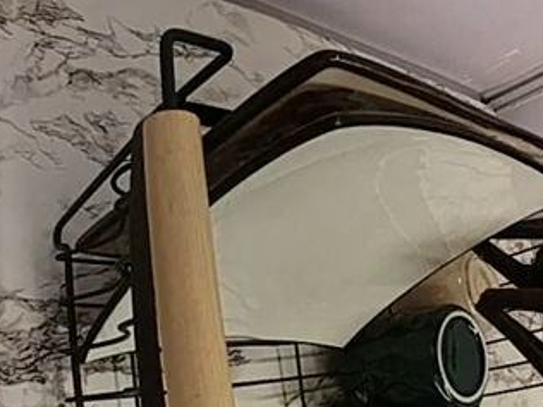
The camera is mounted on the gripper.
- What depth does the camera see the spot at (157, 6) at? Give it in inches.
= 18.0
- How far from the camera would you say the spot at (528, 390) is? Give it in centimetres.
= 66.2
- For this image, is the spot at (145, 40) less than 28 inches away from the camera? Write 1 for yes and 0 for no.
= 1
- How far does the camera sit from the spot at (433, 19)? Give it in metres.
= 0.650
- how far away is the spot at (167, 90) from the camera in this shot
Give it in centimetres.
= 18.4
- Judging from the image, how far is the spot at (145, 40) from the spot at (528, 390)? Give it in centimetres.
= 60.5
